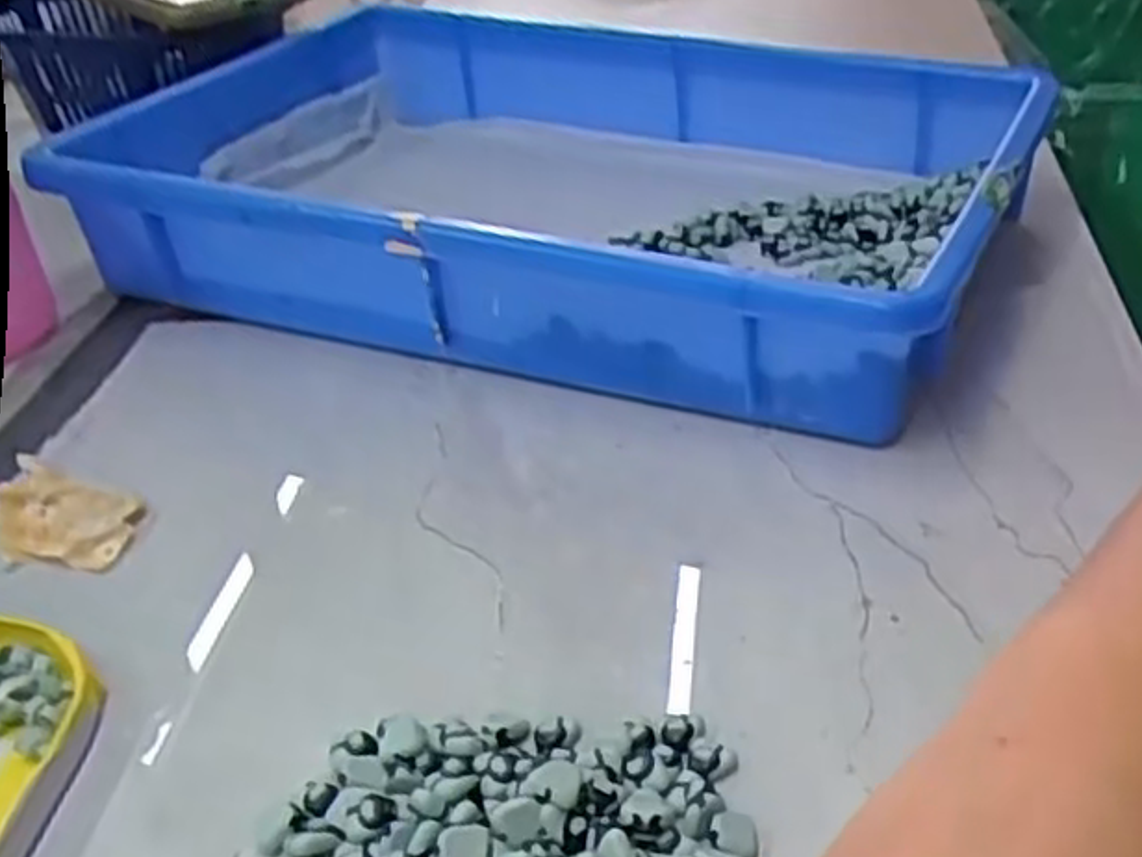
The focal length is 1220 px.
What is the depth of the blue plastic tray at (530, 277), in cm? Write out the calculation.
Opposite edges: (26, 166), (981, 258)
Real span ~ 40.8 cm
Span in pixels = sqrt((981 - 26)**2 + (258 - 166)**2) = 959 px
Distance = focal length * real span / span in pixels = 1220 * 40.8 / 959 = 51.9 cm
